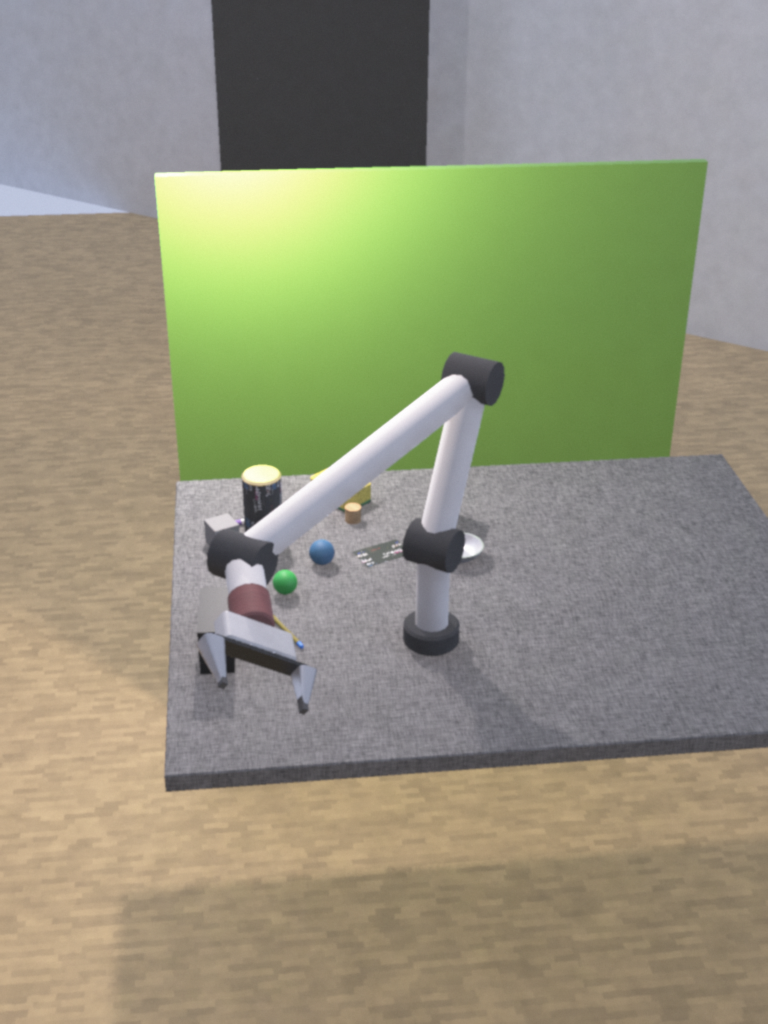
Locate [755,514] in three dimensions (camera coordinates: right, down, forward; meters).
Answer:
(0.661, 0.004, 2.350)

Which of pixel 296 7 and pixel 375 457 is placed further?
pixel 296 7

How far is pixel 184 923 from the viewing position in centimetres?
261.2

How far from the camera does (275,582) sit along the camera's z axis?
6.899ft

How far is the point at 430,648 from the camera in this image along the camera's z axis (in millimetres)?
1970

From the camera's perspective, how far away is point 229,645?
1.60 m

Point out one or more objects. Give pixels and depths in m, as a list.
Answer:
- can (260, 493): 2.198 m

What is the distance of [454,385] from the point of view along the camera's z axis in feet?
6.11

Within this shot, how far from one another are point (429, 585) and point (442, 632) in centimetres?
8.5

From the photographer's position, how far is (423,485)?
2.44 m

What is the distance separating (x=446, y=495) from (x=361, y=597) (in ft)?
0.99

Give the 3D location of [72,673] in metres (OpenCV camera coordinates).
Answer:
(-0.780, 0.404, 3.306)

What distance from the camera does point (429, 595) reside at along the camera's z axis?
76.55 inches

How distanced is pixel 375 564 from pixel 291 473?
660 mm

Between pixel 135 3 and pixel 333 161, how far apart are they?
2096mm

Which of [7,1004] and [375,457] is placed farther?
[7,1004]

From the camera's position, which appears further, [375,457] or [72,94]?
[72,94]

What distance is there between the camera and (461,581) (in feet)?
7.08
